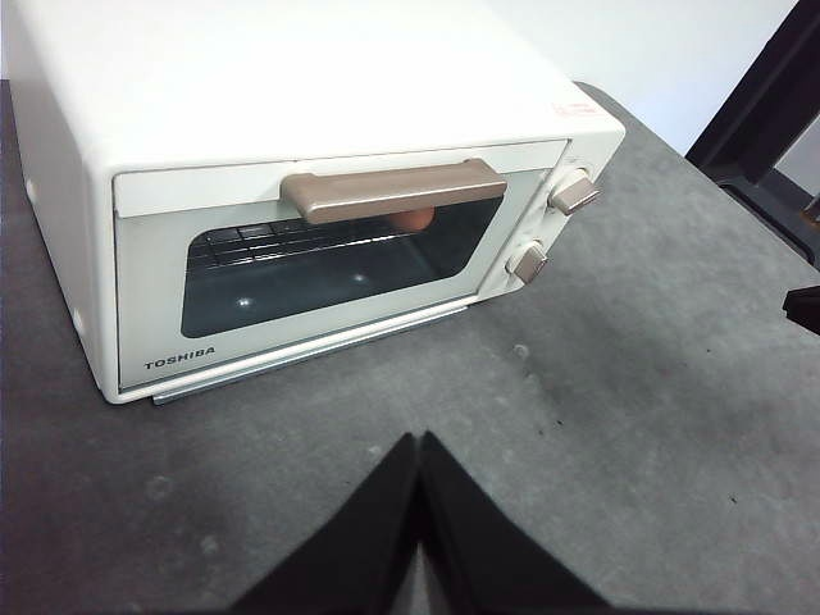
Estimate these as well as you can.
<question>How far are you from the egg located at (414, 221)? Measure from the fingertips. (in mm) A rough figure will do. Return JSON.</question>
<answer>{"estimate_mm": 300}</answer>
